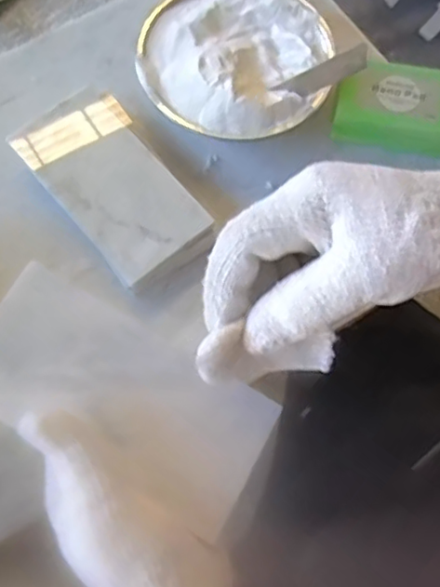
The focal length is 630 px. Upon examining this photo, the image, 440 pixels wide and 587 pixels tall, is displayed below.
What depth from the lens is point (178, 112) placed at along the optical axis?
46.1 centimetres

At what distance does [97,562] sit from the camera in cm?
27.7

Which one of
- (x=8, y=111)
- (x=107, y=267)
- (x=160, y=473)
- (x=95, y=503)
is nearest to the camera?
(x=95, y=503)

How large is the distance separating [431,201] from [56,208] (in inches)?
10.53

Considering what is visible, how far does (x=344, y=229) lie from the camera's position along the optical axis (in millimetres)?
276

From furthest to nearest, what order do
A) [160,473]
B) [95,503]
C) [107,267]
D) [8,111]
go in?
[8,111], [107,267], [160,473], [95,503]

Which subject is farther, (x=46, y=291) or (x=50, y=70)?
(x=50, y=70)

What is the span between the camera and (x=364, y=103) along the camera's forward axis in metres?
0.496

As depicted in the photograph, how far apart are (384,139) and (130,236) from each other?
0.713 feet

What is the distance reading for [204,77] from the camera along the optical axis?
17.94 inches

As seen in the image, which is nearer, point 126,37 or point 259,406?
point 259,406

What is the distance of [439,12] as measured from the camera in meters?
1.584

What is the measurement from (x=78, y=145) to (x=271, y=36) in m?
0.176

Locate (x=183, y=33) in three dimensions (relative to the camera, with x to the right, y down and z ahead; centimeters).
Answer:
(-2.8, -19.9, 47.8)

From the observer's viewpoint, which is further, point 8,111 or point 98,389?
point 8,111

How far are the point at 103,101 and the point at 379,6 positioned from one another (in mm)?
1620

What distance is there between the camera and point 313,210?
28.0 centimetres

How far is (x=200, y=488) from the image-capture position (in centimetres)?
30.5

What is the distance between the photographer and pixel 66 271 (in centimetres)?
43.1

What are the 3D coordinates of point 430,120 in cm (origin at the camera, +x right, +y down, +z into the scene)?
(16.6, -13.7, 50.2)

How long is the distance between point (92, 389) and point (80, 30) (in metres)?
0.334

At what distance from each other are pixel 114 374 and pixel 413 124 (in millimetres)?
329

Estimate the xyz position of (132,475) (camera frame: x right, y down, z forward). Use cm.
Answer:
(-4.2, 8.8, 30.0)
